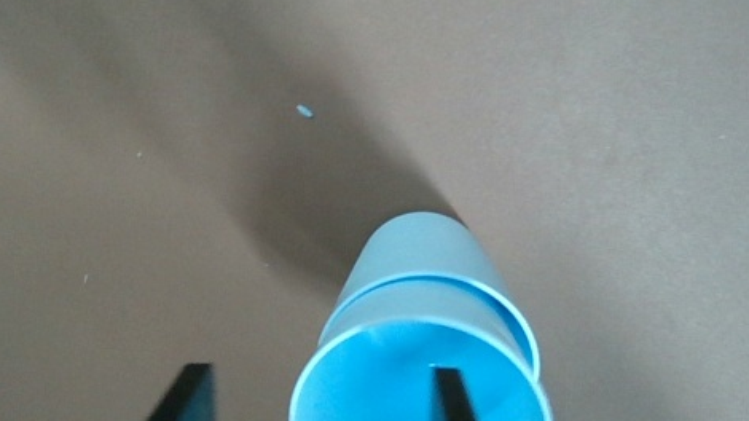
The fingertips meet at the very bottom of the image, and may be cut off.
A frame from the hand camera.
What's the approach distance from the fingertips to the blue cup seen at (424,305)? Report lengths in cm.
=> ~0.5 centimetres
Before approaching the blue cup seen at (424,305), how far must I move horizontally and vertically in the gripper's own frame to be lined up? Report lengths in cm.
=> 2.8 centimetres to the right, then 3.0 centimetres up
